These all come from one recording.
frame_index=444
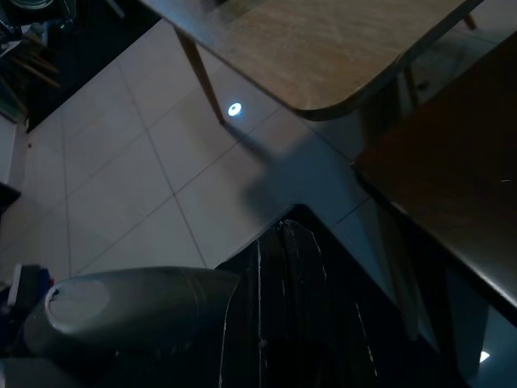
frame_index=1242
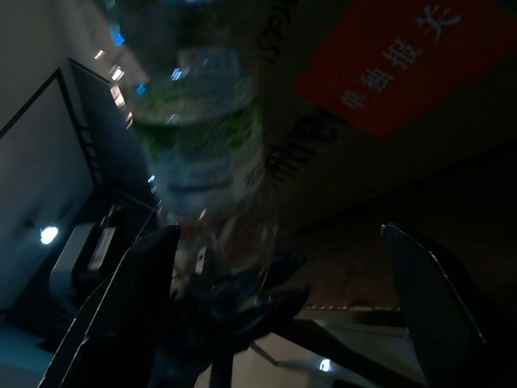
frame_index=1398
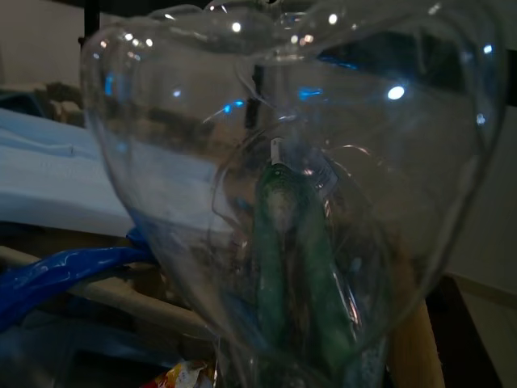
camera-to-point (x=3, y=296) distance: 12.7 centimeters
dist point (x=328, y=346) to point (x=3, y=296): 12.4 centimeters
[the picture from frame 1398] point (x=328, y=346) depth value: 8.6 centimeters
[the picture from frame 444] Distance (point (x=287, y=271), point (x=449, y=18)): 21.8 centimeters
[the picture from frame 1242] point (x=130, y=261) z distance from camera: 8.0 centimeters
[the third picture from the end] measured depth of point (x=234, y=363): 6.6 centimeters
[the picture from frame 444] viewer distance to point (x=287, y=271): 8.2 centimeters
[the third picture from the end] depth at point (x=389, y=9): 25.0 centimeters
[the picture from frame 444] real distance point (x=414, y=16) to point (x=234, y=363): 25.2 centimeters
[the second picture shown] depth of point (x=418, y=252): 9.0 centimeters
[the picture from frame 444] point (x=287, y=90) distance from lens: 23.9 centimeters
